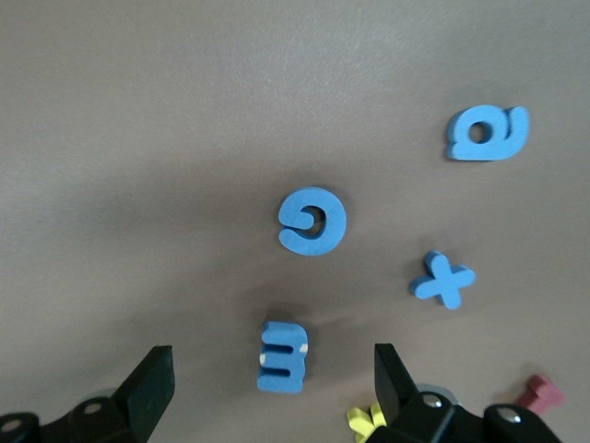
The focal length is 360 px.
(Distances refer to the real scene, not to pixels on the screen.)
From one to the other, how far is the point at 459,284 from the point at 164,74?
166 mm

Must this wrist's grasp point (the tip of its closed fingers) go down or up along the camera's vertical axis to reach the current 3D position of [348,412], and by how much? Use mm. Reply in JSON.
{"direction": "down", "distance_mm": 45}

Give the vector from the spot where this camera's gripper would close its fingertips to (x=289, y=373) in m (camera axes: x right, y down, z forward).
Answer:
(0.007, 0.019, 0.022)

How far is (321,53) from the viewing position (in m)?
0.15

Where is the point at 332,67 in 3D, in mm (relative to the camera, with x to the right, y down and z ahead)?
(15, -67, 153)

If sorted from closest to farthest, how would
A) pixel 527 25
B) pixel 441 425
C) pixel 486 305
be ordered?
pixel 441 425 → pixel 527 25 → pixel 486 305

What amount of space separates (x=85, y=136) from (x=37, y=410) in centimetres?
15.0

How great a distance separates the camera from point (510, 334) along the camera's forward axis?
0.19m

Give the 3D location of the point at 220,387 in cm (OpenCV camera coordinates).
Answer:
(-4.1, 8.8, 19.0)

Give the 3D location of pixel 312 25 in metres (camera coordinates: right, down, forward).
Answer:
(0.006, -0.083, 0.149)

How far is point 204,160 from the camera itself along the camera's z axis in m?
0.16

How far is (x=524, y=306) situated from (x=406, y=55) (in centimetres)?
14.0

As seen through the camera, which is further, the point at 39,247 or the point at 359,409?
the point at 359,409

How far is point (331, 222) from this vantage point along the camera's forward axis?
163 mm

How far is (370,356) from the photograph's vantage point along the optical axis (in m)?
0.19

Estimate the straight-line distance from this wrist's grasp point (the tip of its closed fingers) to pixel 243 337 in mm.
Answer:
26

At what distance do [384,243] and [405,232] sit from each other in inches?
0.44

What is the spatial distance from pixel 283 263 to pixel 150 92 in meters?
0.10

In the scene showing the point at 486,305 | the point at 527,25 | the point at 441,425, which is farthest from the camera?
the point at 486,305

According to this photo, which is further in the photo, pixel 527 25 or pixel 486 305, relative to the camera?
pixel 486 305

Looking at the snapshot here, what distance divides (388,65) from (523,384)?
0.18 metres

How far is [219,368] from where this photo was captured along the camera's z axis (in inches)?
7.39

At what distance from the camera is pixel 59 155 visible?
0.16m

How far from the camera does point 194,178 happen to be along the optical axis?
16.3 centimetres

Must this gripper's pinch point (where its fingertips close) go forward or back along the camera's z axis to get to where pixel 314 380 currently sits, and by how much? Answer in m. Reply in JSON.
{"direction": "forward", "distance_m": 0.028}

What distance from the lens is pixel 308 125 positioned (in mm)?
159
